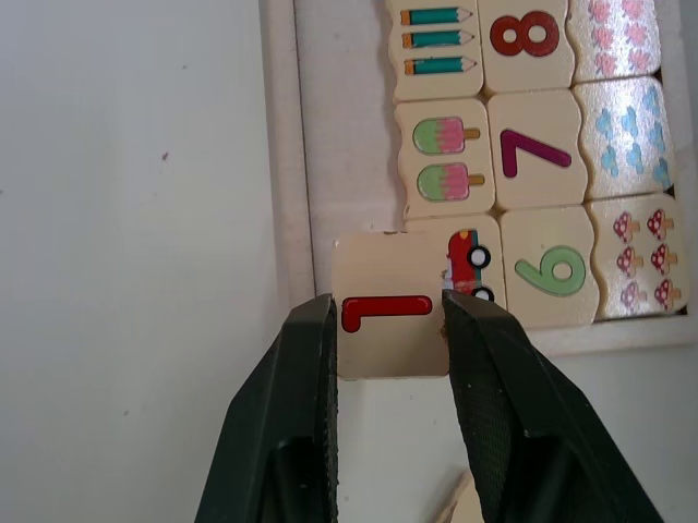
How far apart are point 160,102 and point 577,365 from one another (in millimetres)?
154

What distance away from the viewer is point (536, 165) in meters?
0.13

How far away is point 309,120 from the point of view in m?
0.13

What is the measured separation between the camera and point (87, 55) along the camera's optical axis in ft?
0.44

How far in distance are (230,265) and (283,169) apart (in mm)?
34

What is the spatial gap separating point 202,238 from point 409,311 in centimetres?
7.2

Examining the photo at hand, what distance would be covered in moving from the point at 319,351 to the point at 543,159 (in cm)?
9.7

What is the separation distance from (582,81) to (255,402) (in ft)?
0.43

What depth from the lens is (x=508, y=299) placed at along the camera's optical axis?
0.13 m

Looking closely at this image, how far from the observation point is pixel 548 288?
12.8 centimetres

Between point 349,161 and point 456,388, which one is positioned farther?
point 349,161

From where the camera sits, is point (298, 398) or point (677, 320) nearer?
point (298, 398)

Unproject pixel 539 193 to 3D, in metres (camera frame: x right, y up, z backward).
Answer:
(0.057, 0.020, -0.129)

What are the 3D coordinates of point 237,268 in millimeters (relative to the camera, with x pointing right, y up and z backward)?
(-34, -2, -132)

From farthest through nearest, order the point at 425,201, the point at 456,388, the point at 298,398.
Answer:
the point at 425,201
the point at 456,388
the point at 298,398

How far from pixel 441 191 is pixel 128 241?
0.319 ft

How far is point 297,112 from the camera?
13.2 centimetres

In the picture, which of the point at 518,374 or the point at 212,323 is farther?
the point at 212,323

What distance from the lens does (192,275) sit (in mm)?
132

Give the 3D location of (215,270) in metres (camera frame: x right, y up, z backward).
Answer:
(-0.041, -0.003, -0.132)

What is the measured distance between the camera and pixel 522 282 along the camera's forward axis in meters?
0.13

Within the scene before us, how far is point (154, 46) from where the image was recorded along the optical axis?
134mm

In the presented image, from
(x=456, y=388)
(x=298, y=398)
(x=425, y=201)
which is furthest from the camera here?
(x=425, y=201)
